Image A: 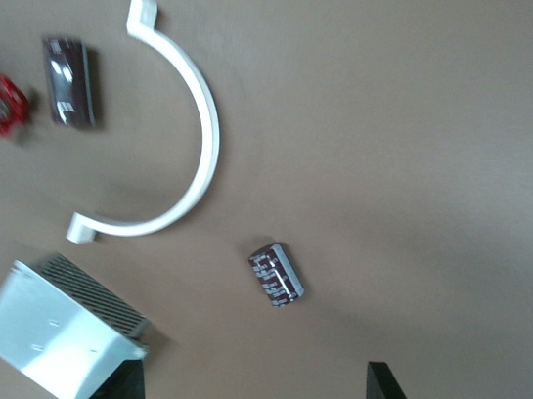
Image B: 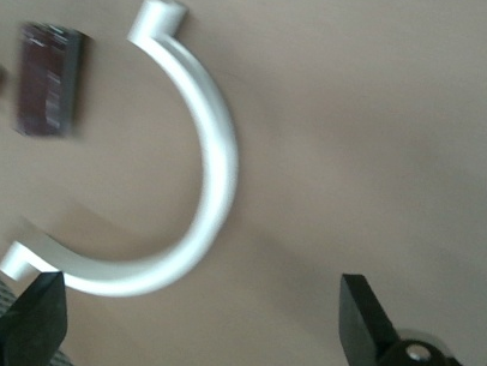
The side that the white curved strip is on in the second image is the left.
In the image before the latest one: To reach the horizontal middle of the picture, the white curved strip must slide right.
